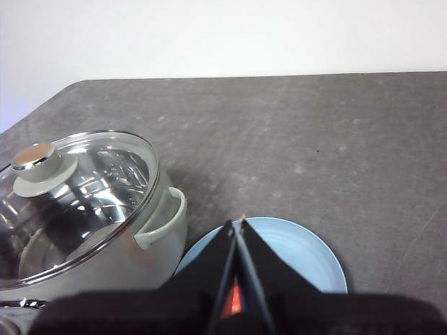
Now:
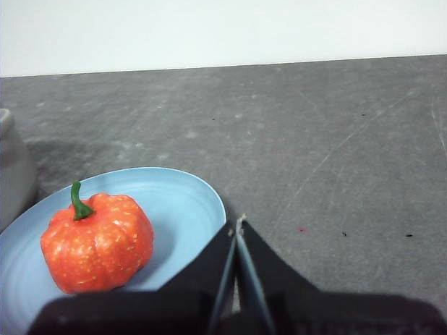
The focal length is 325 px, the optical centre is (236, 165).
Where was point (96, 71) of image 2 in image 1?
[199, 76]
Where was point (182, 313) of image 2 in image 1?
on the gripper
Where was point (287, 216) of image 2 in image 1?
[397, 281]
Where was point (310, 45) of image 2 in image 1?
[417, 55]
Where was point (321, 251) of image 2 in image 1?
hidden
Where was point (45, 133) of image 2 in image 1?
[173, 156]
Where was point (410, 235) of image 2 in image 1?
out of view
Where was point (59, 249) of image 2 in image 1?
hidden
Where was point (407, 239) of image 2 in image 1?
out of view
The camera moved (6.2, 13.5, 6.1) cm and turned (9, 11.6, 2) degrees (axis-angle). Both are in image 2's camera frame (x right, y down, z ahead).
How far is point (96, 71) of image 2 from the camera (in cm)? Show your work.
Match in image 1: (199, 76)
Lens distortion: small
Corrected for the turn = (199, 76) rotated by (-9, -11.6, -2) degrees = (130, 129)
Parallax in y = 129 - 71 = 58 px
Pixels from centre = 129 - 165 = -36 px
Depth = (focal length · move down - pixels from centre · move ahead) / parallax = (325 · 13.5 - (-36) · 6.1) / 58 = (4387.5 - (-219.6)) / 58 = 4607.1 / 58 = 79.4 cm
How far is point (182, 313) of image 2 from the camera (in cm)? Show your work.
Match in image 1: it moves with the camera, so can't triangulate
Depth ≈ 5.3 cm
